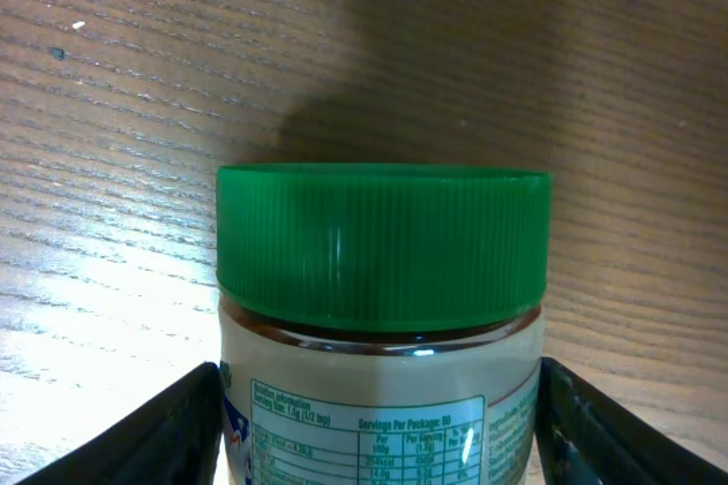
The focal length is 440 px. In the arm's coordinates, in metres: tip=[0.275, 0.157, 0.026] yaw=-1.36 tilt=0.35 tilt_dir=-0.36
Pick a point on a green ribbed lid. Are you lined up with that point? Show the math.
Green ribbed lid: at (370, 247)
Where the gripper would land: (370, 401)
Error right in the picture ≈ -0.005 m
Error up in the picture ≈ 0.038 m
Picture right, in the arm's axes = (cos(yaw), sin(yaw)) = (cos(-1.36), sin(-1.36)) = (0.209, -0.978)
Picture up, in the arm's axes = (-sin(yaw), cos(yaw)) = (0.978, 0.209)
Move = error right × picture right + error up × picture up = -0.005 × (0.209, -0.978) + 0.038 × (0.978, 0.209) = (0.036, 0.013) m
New position = tip + move = (0.275, 0.157) + (0.036, 0.013) = (0.311, 0.170) m
Length of the move = √(0.036² + 0.013²) = 0.038 m
Lined up (within 0.02 m)? 0.038 ≥ 0.02, so no
